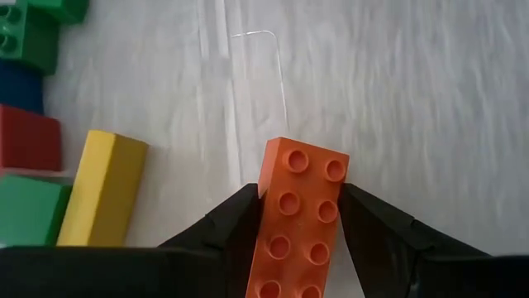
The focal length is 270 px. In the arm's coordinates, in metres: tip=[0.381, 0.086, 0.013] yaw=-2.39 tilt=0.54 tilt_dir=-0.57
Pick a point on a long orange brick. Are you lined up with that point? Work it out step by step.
Long orange brick: pixel (302, 216)
Where the gripper would land: (291, 198)
Offset right in the picture ~ 0.004 m
Offset up in the picture ~ -0.006 m
Picture right, in the arm's axes = (cos(yaw), sin(yaw)) = (cos(-2.39), sin(-2.39)) = (-0.731, -0.683)
Picture up, in the arm's axes = (-sin(yaw), cos(yaw)) = (0.683, -0.731)
Move = offset right * picture right + offset up * picture up = 0.004 * (-0.731, -0.683) + (-0.006) * (0.683, -0.731) = (-0.007, 0.002) m
New position = tip + move = (0.381, 0.086) + (-0.007, 0.002) = (0.374, 0.088) m
Distance to move = sqrt((-0.007)**2 + 0.002**2) = 0.007 m
Lined up (within 0.02 m)? 0.007 < 0.02, so yes
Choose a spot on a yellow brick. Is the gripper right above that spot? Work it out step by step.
Yellow brick: pixel (102, 190)
Where the gripper would land: (291, 198)
Offset right in the picture ~ -0.080 m
Offset up in the picture ~ 0.004 m
Picture right, in the arm's axes = (cos(yaw), sin(yaw)) = (cos(-2.39), sin(-2.39)) = (-0.731, -0.683)
Picture up, in the arm's axes = (-sin(yaw), cos(yaw)) = (0.683, -0.731)
Move = offset right * picture right + offset up * picture up = -0.080 * (-0.731, -0.683) + 0.004 * (0.683, -0.731) = (0.061, 0.052) m
New position = tip + move = (0.381, 0.086) + (0.061, 0.052) = (0.442, 0.138) m
Distance to move = sqrt(0.061**2 + 0.052**2) = 0.080 m
Lined up (within 0.02 m)? 0.080 >= 0.02, so no
